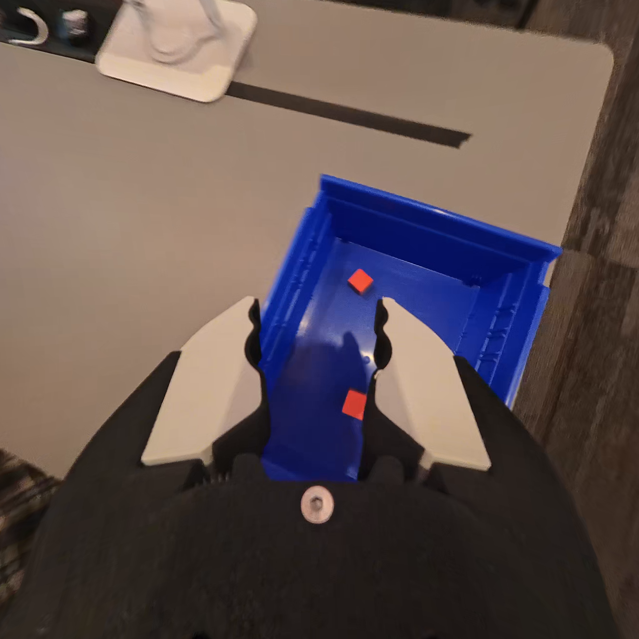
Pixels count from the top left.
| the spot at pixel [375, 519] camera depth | 47mm. |
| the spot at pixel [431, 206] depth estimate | 231mm. |
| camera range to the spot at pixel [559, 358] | 966mm. |
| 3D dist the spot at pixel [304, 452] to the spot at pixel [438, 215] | 287mm. |
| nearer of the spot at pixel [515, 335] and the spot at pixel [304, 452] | The spot at pixel [515, 335]. |
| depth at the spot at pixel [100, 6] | 442mm. |
